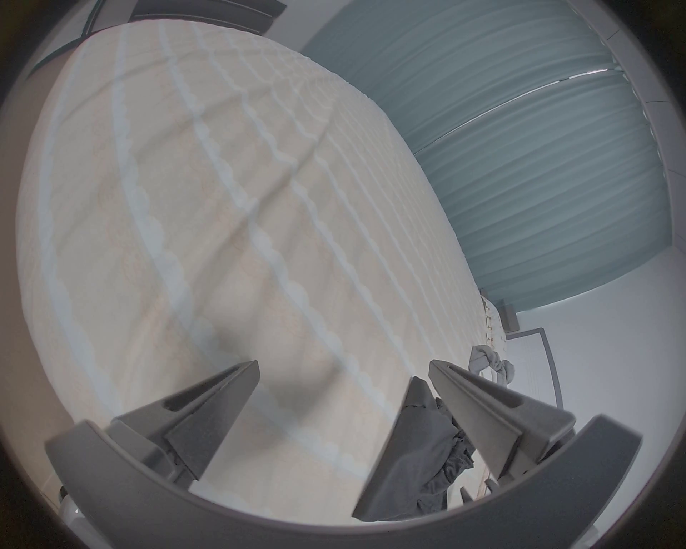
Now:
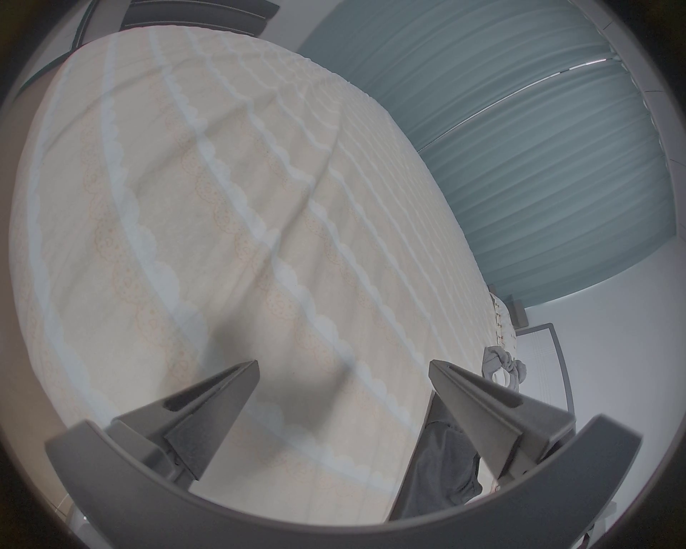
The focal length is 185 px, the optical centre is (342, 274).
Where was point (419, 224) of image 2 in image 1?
[406, 218]
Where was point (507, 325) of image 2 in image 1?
[498, 328]
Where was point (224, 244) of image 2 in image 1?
[207, 207]
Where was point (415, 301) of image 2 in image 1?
[395, 286]
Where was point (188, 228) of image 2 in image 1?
[177, 192]
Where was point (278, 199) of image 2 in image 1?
[261, 176]
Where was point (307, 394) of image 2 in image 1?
[271, 354]
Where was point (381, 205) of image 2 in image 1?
[366, 194]
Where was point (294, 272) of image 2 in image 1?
[269, 239]
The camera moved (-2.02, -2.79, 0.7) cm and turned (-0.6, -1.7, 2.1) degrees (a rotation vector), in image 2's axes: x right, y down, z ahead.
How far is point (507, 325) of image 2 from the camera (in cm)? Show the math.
In image 1: (498, 328)
Lens distortion: too large to triangulate
Depth by eye: about 93.4 cm
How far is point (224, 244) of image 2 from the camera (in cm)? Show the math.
In image 1: (207, 207)
Lens distortion: too large to triangulate
Depth by eye: about 11.3 cm
